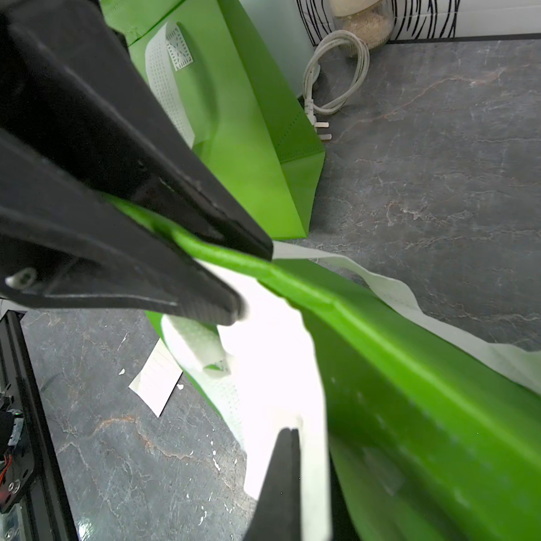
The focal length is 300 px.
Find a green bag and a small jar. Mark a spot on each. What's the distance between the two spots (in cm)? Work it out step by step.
Green bag: at (258, 145), depth ≈ 27.6 cm
Small jar: at (366, 17), depth ≈ 40.2 cm
Offset in the image plane ≈ 24.2 cm
Depth offset = 40.2 − 27.6 = 12.6 cm
Straight-line distance = √(offset in the image plane² + depth offset²) = √(24.2² + 12.6²) = 27.3 cm
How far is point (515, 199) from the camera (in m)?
0.27
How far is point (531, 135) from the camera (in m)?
0.28
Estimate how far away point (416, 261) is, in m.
0.29
